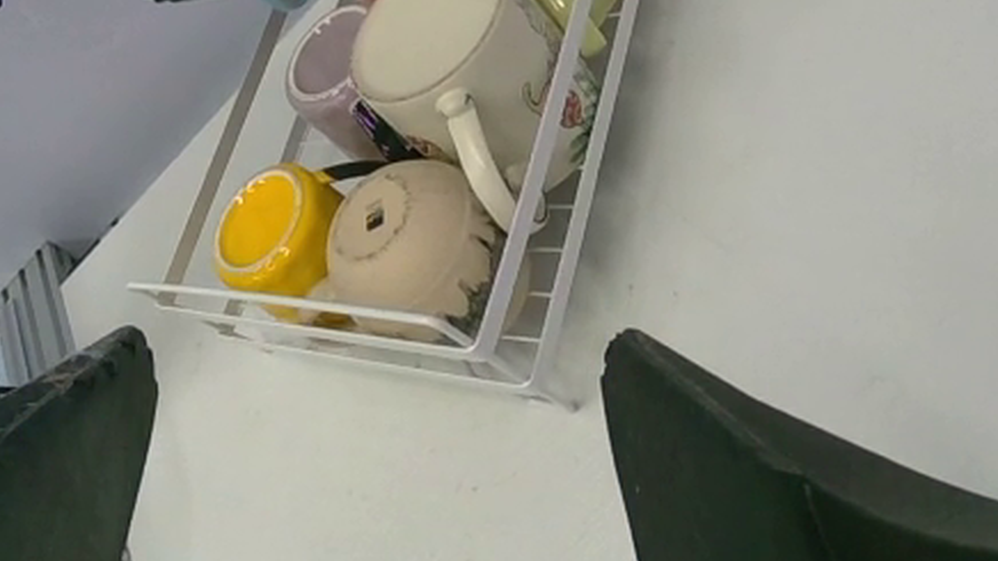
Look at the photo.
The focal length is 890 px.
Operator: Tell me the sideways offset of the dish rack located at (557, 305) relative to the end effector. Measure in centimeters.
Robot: 9.0 cm right
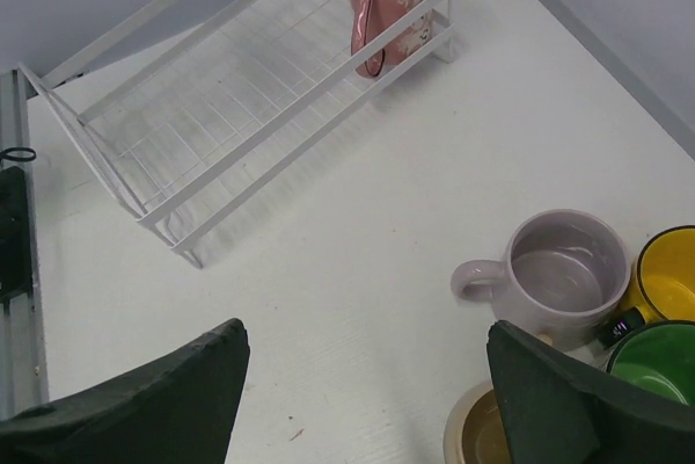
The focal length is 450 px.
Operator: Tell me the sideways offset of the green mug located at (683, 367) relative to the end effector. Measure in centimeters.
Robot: 23.3 cm right
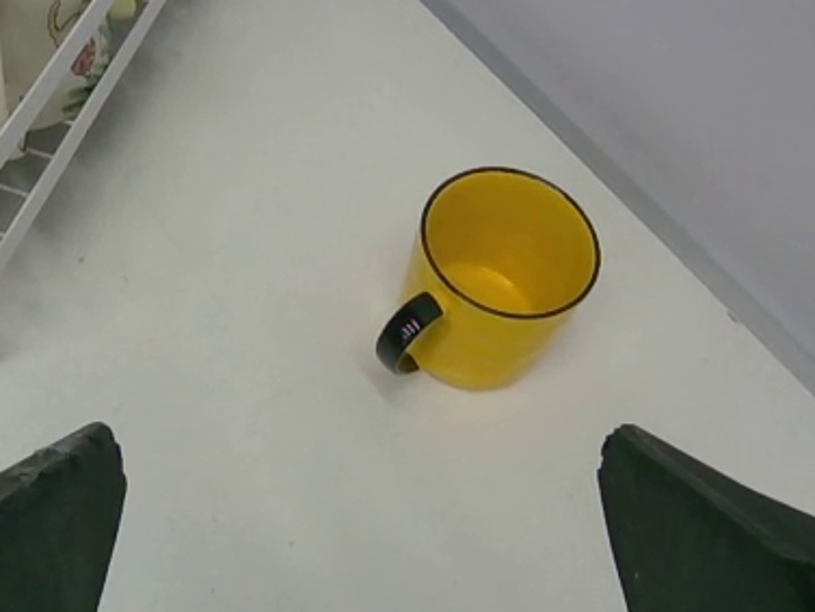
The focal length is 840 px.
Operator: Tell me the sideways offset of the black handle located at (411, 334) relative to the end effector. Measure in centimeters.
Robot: 2.0 cm right
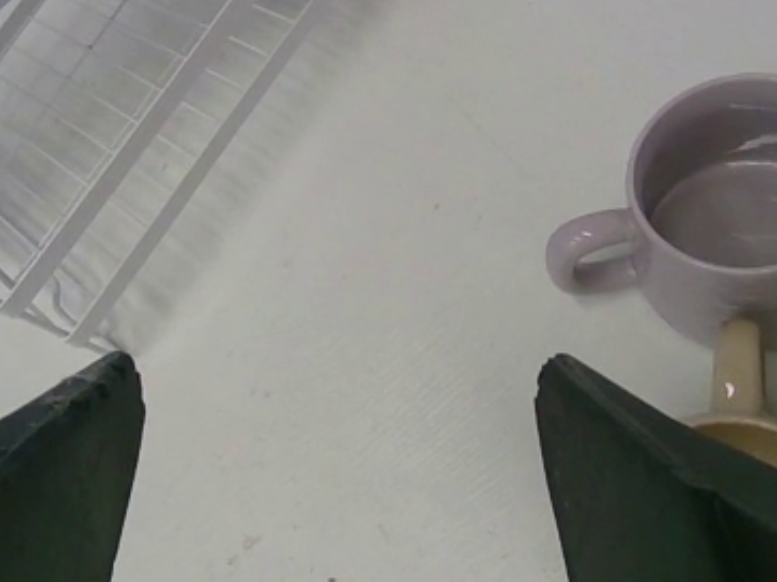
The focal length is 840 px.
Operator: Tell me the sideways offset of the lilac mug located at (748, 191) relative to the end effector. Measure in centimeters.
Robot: 19.7 cm right
